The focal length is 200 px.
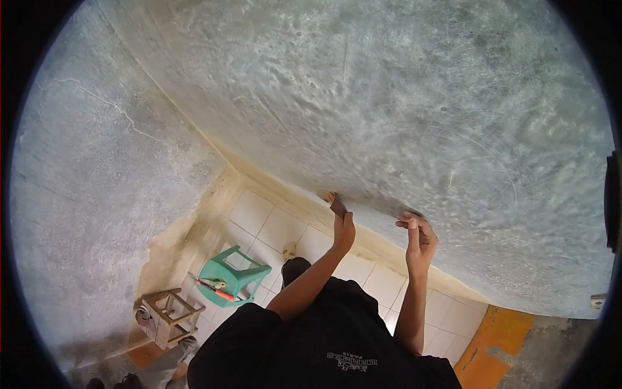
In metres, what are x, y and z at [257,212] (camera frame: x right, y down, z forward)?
(-0.463, 0.086, 1.537)

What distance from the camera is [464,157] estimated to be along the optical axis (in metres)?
0.162

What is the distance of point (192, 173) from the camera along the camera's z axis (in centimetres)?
100.9

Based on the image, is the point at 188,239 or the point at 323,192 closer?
the point at 323,192

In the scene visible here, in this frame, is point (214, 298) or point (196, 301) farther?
point (196, 301)

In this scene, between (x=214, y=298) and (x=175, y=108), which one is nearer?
(x=175, y=108)

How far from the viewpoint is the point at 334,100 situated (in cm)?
21.3

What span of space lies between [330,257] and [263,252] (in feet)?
3.676

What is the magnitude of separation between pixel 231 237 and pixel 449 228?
61.75 inches

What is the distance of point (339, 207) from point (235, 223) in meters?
1.268

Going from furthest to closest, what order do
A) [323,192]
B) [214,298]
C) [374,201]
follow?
[214,298] → [323,192] → [374,201]

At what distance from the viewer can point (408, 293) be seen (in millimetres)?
374

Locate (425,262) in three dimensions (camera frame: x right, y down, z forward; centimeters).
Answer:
(21.5, 11.9, 33.7)

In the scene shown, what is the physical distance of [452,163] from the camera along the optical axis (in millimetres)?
182

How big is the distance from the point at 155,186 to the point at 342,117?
1022 mm

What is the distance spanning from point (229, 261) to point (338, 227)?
4.072ft

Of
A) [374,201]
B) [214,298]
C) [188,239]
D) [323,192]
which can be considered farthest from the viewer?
[188,239]

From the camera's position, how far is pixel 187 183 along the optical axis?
1018mm

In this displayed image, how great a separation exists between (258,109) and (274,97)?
8.4 cm

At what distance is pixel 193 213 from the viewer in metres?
1.205

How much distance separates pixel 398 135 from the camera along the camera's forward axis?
203mm

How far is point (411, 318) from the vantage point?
1.147ft

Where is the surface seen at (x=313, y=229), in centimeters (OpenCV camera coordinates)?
(-1.8, 21.4, 153.1)
